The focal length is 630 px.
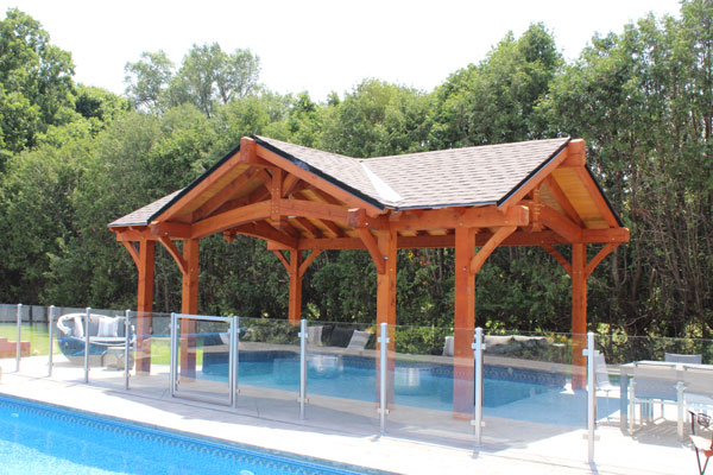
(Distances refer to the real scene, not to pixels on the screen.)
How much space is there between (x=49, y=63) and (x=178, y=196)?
35809 mm

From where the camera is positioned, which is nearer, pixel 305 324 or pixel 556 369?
pixel 556 369

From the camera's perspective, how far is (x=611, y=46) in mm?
16047

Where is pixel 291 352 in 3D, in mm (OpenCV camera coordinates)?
(-900, 1593, 8750)

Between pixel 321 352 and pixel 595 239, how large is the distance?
20.6ft

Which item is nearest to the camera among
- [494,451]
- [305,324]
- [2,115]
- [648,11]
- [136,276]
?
[494,451]

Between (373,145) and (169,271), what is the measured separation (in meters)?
9.30

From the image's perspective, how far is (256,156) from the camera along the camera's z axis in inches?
395

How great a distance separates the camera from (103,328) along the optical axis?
11.5 m

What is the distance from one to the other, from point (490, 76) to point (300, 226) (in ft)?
25.4

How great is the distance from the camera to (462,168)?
34.8 ft

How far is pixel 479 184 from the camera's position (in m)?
9.26

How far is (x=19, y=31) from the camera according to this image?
39.8 metres

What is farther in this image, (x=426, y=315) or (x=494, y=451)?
(x=426, y=315)

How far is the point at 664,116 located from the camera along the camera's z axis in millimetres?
14320

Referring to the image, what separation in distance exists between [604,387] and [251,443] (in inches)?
157

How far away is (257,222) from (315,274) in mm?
6082

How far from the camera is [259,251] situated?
2105cm

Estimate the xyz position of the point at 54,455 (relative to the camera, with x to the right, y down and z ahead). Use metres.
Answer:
(-3.63, 2.62, 7.56)

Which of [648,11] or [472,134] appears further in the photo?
[472,134]

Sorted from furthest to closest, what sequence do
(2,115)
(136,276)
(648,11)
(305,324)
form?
(2,115), (136,276), (648,11), (305,324)

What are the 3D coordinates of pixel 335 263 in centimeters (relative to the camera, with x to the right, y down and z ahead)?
(-65, 79, 1956)

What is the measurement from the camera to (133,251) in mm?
13617
